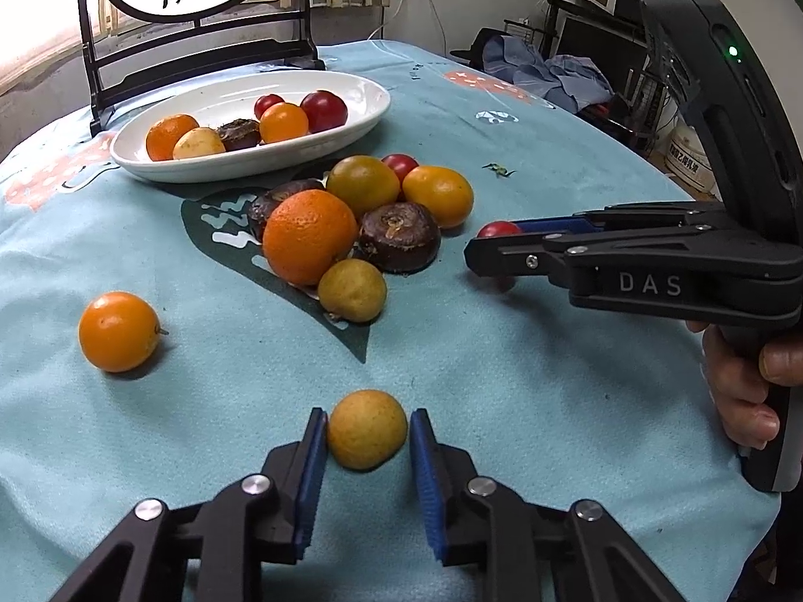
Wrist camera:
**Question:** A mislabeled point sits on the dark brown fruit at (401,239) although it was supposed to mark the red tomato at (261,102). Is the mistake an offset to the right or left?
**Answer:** Right.

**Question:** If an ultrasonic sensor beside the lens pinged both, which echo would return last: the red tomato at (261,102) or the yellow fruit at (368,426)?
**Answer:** The red tomato.

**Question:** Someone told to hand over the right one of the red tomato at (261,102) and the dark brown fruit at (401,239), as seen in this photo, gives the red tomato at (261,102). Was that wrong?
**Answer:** Yes.

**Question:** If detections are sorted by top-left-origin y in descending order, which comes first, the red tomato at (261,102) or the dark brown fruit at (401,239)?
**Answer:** The dark brown fruit.

